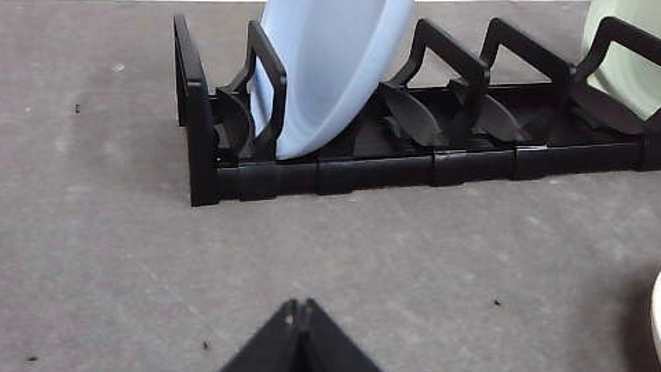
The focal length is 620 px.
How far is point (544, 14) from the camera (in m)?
0.755
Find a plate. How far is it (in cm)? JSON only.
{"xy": [339, 6], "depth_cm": 40.6}
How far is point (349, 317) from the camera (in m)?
0.303
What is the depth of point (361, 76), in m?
0.317
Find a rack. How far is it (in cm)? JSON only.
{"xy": [471, 130], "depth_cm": 43.1}
